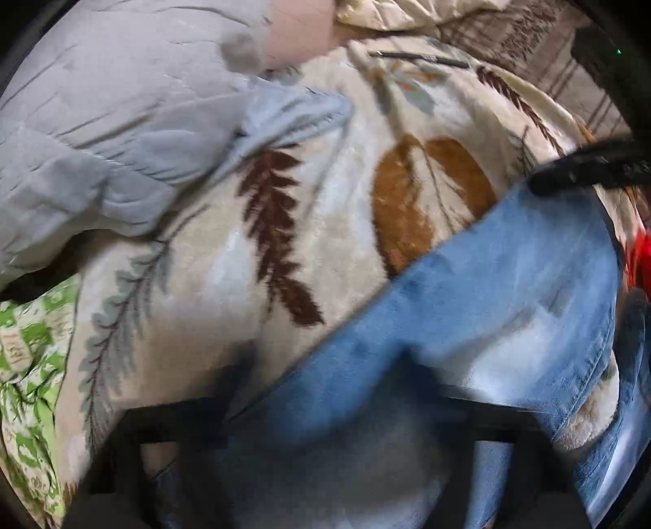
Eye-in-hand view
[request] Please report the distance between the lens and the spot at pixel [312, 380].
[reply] 4.4 inches
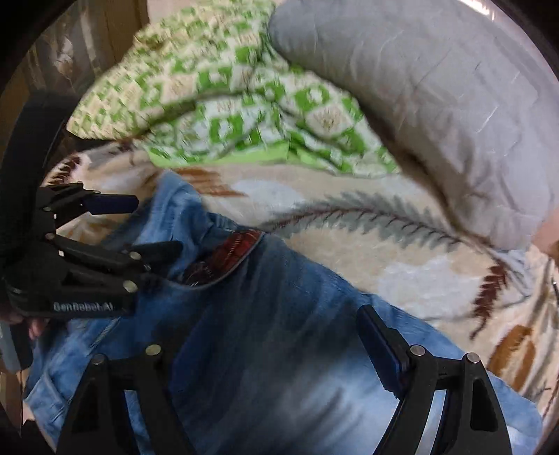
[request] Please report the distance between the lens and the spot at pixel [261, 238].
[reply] 5.9 inches
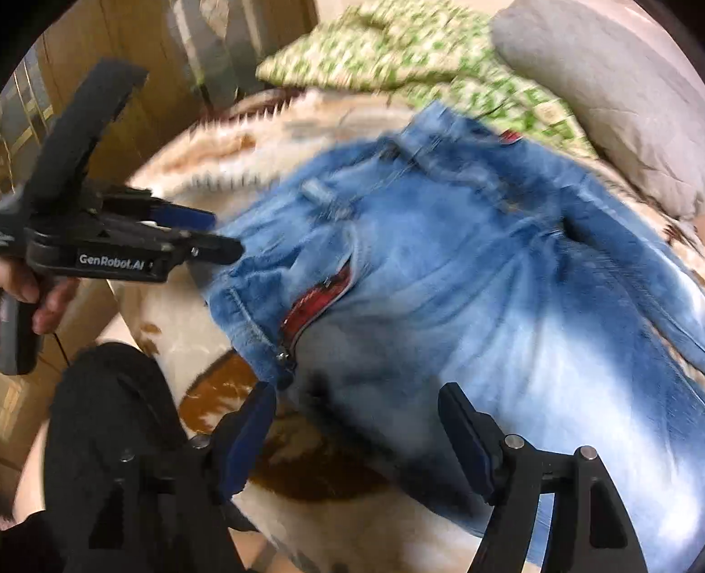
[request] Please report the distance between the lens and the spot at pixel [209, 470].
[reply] 2.3 inches
